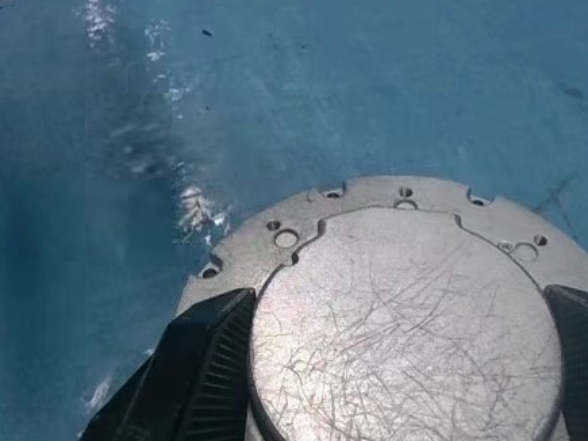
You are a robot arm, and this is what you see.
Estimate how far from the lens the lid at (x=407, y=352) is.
9.0 centimetres
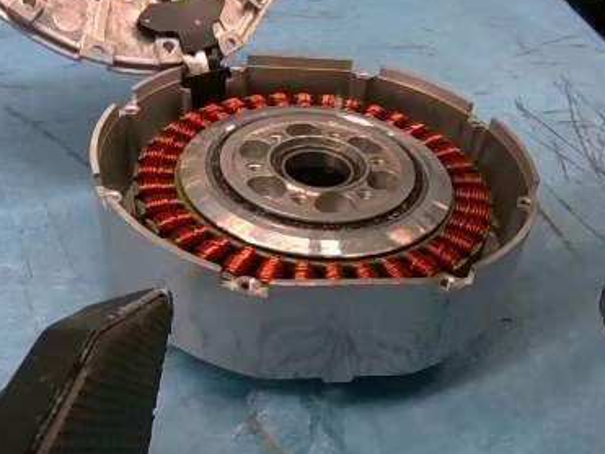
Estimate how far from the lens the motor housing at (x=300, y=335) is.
11.3 centimetres
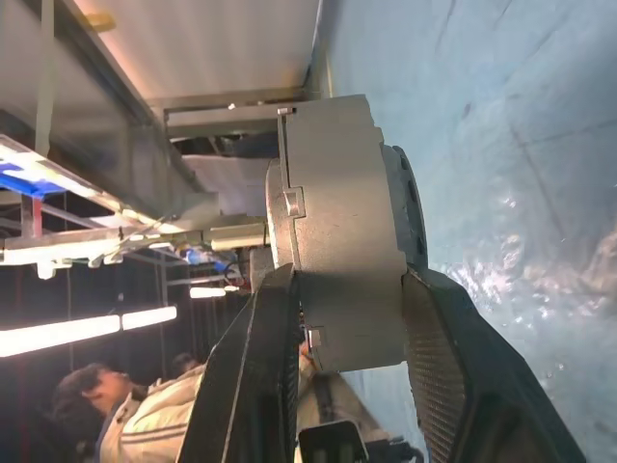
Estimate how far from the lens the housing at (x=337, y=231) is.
9.2 centimetres
